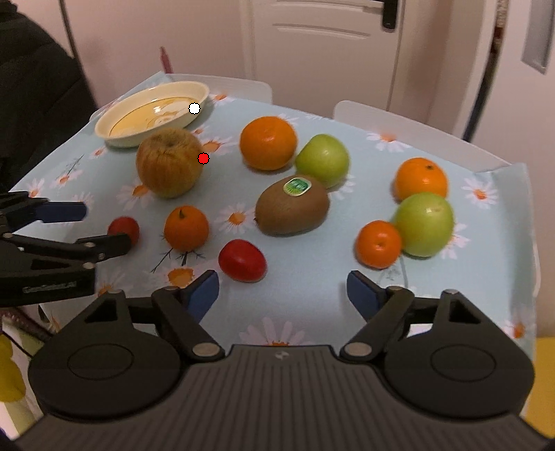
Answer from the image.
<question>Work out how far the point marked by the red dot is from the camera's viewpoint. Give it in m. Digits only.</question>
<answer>0.246</answer>
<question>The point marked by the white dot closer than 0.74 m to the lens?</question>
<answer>yes</answer>
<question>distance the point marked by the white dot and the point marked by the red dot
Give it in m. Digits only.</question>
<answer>0.130</answer>
